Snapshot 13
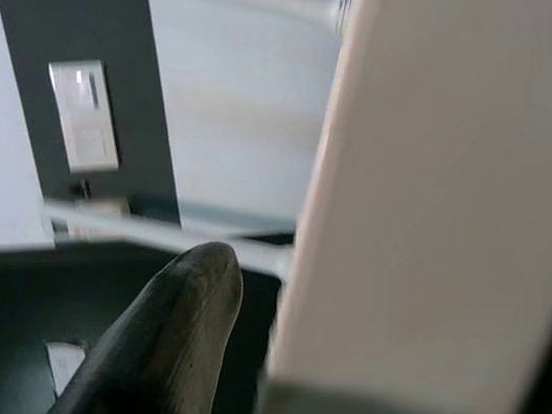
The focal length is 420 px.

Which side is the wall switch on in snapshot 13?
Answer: Left.
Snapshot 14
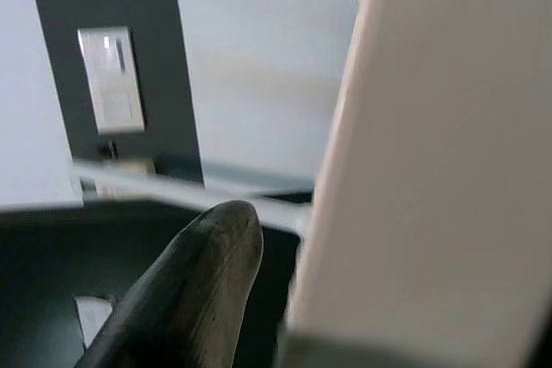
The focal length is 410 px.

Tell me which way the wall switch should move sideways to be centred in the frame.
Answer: Right.
